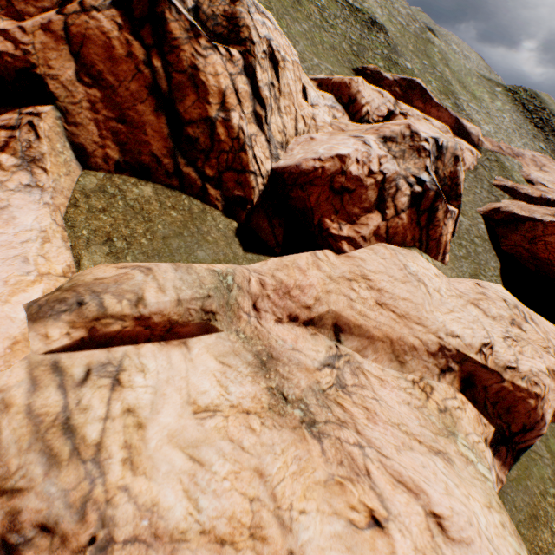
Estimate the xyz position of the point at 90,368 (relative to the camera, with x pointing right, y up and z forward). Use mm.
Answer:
(-5587, -2735, 8297)

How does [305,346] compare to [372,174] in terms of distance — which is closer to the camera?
[305,346]

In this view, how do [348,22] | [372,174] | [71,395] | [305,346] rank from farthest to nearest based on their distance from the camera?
1. [348,22]
2. [372,174]
3. [305,346]
4. [71,395]

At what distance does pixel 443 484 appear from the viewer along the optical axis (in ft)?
25.3

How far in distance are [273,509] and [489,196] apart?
117 ft

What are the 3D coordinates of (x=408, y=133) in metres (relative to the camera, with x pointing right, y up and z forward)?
(8.55, 9.34, 18.06)

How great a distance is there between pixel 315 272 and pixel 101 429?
1030cm

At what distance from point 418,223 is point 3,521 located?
2104 cm

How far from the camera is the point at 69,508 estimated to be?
243 inches

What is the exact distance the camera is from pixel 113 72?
12922mm

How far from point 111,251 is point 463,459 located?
51.5 ft

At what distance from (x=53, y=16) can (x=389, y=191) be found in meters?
18.2

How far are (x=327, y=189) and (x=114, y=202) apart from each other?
35.1 ft

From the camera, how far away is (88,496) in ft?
20.9

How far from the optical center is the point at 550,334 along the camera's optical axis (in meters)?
17.1

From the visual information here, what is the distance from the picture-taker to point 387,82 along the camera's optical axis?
32.4 m

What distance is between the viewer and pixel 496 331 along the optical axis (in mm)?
14906

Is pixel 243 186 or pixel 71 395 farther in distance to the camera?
pixel 243 186

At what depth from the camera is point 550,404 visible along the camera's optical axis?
1397cm

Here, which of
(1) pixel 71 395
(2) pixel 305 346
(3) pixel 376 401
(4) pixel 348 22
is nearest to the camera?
(1) pixel 71 395

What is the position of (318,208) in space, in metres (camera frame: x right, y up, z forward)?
(2.33, 3.90, 15.68)

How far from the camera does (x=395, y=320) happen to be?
13.7 metres
